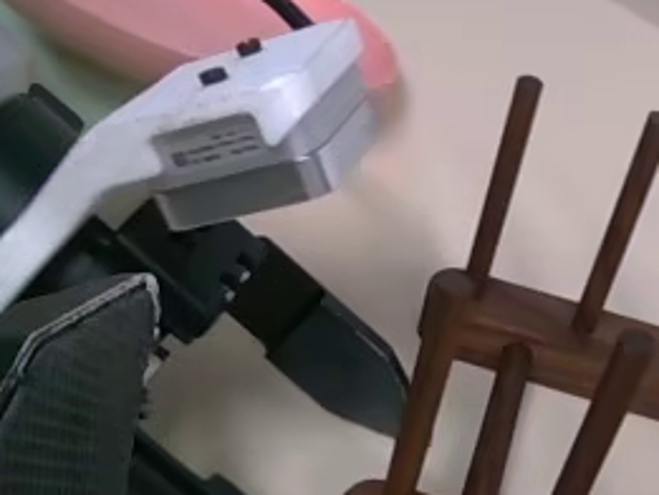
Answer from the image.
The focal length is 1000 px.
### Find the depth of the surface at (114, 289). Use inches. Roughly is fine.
It's 4 inches away.

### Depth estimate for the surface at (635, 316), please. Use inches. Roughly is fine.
Maybe 14 inches.

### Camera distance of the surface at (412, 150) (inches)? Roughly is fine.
Approximately 16 inches.

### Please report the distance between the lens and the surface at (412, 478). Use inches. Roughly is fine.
I'd estimate 9 inches.

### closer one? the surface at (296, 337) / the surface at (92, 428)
The surface at (92, 428) is closer to the camera.

